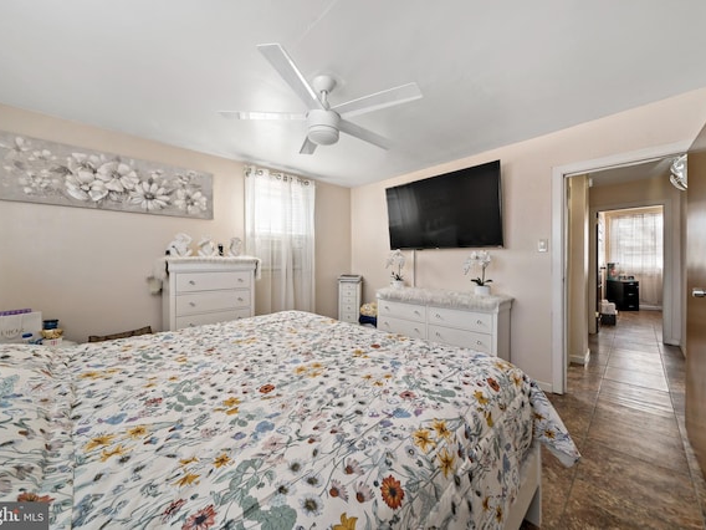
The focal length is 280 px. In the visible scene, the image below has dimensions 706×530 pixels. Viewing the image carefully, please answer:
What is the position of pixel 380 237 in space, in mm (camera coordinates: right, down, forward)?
(421, -414, 4158)

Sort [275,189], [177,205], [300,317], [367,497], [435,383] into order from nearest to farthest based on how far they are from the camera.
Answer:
[367,497]
[435,383]
[300,317]
[177,205]
[275,189]

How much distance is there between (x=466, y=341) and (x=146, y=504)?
267 centimetres

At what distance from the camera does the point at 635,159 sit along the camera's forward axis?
2149 mm

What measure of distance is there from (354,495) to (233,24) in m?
1.99

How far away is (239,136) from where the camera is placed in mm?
2685

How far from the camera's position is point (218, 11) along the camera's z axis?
4.48 feet

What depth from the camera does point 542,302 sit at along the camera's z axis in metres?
2.64

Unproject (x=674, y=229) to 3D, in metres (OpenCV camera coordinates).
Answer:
(4.50, -0.50, 3.82)

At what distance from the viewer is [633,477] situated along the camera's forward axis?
1.54 metres

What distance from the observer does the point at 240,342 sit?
5.33ft

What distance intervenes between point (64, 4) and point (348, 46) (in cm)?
133

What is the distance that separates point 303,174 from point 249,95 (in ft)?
6.14

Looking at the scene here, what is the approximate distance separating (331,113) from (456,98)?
973 mm

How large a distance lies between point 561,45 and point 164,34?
83.8 inches

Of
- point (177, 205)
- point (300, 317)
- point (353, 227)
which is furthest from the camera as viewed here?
point (353, 227)

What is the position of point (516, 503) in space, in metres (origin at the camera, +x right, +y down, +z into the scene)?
(0.67, 0.97, 1.13)

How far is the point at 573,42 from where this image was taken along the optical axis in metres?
1.49

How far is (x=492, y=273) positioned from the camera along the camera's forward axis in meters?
2.99

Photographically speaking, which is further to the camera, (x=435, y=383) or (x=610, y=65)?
(x=610, y=65)

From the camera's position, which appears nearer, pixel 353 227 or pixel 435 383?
pixel 435 383

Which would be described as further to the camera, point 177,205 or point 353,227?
point 353,227

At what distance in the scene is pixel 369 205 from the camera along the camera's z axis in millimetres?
4295
